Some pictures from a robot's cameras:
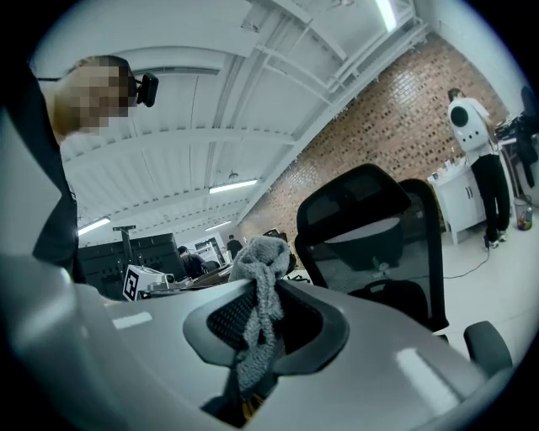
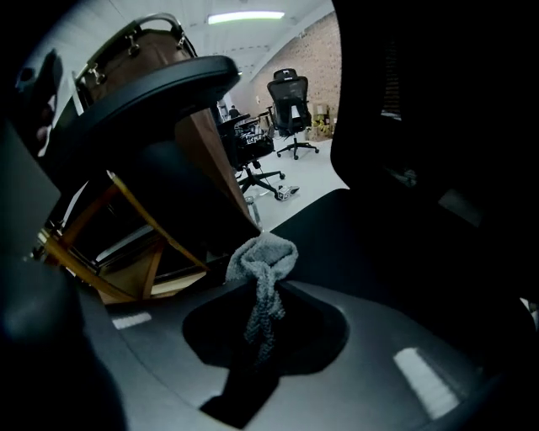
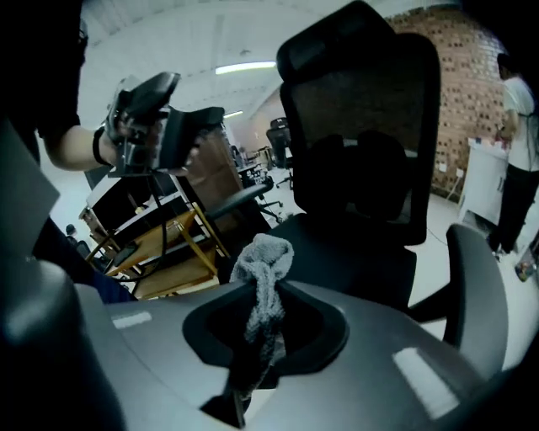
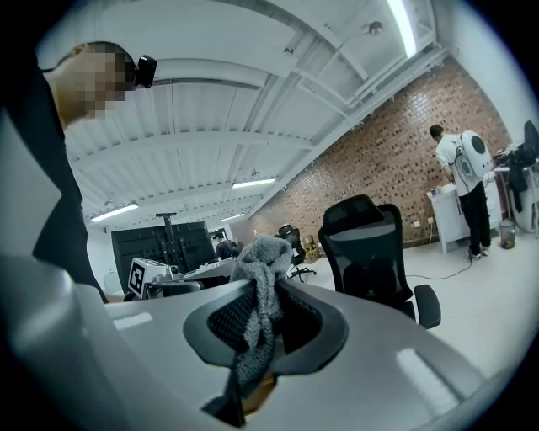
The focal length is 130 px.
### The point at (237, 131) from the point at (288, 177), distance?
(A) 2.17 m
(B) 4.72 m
(A) 2.17 m

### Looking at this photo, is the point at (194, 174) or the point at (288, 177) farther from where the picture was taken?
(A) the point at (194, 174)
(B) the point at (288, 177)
(B) the point at (288, 177)

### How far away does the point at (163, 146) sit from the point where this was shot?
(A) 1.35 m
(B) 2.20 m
(A) 1.35 m

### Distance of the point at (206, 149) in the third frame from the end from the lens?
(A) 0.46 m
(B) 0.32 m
(B) 0.32 m

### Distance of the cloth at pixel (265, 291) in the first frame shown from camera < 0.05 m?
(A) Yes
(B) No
(B) No

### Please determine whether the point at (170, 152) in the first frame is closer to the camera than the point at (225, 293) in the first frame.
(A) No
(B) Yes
(A) No

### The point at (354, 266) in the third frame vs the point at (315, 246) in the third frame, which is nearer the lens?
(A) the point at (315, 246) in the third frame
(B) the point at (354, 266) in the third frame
(B) the point at (354, 266) in the third frame

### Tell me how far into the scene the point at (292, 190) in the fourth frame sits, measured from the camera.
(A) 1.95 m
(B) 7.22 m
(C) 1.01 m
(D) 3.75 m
(D) 3.75 m

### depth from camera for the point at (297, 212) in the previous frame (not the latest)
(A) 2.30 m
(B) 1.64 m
(B) 1.64 m

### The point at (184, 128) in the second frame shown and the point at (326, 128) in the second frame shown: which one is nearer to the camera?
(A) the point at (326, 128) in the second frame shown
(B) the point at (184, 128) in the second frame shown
(B) the point at (184, 128) in the second frame shown

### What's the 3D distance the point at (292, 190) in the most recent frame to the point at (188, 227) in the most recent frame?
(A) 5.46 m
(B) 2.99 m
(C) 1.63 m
(B) 2.99 m

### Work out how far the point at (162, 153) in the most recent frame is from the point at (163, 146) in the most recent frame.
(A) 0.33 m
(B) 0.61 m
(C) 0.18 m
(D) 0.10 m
(A) 0.33 m

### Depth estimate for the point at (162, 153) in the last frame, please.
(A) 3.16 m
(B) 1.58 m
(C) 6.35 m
(B) 1.58 m

